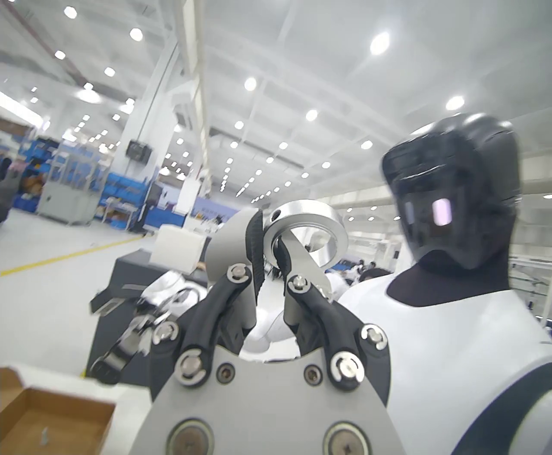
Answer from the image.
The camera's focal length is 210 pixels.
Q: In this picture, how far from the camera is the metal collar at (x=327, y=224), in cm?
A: ~12.0 cm
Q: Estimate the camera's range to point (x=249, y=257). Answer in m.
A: ~0.100 m
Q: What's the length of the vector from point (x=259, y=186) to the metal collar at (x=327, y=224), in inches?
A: ~326.8 in
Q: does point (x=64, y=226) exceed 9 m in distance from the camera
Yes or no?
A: no
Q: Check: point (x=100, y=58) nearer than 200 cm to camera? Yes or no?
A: no
